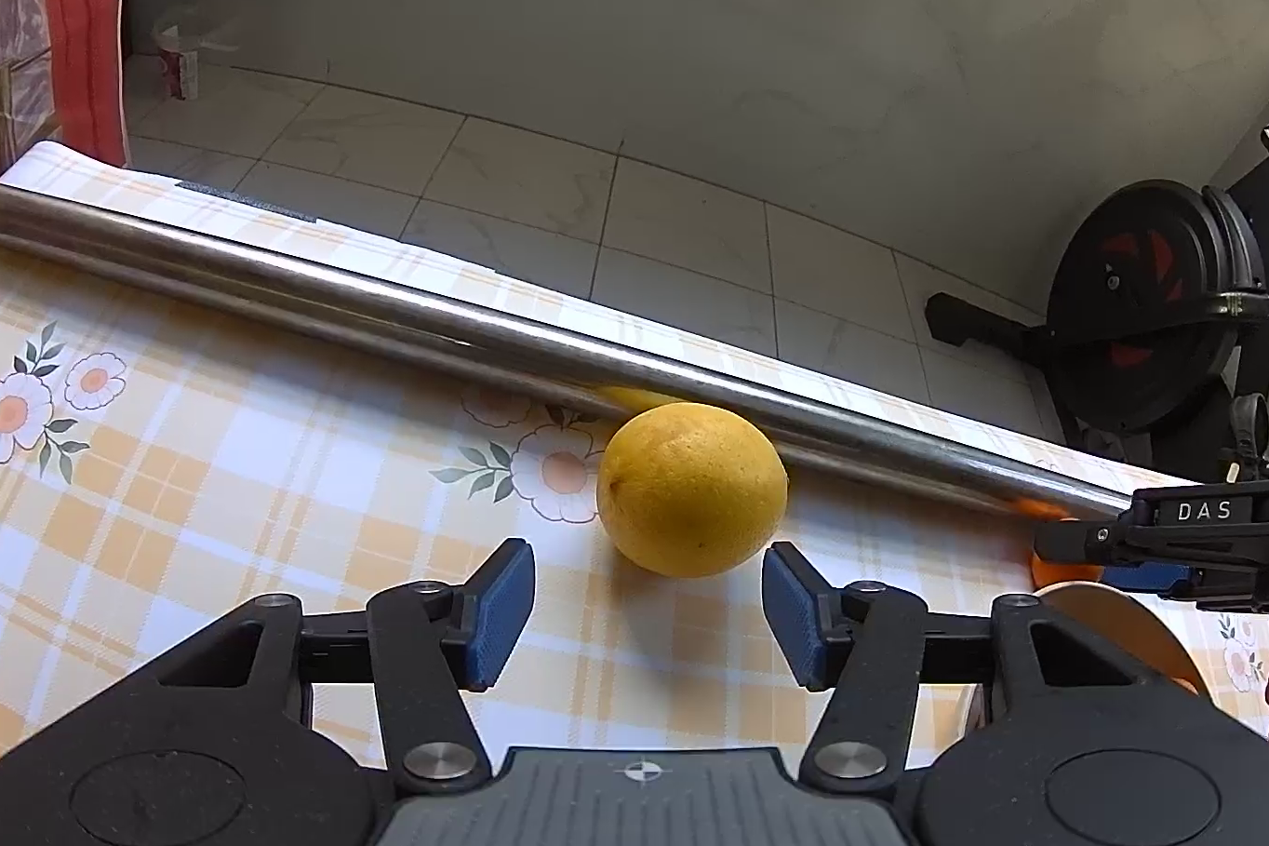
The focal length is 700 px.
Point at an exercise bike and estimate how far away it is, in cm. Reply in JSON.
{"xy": [1171, 280], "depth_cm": 91.1}
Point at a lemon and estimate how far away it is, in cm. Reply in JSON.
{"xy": [691, 486], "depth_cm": 19.6}
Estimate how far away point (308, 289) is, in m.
0.227
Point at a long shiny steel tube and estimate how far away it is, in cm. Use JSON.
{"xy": [277, 288], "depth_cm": 22.5}
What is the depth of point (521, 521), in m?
0.224
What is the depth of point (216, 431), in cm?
20.3
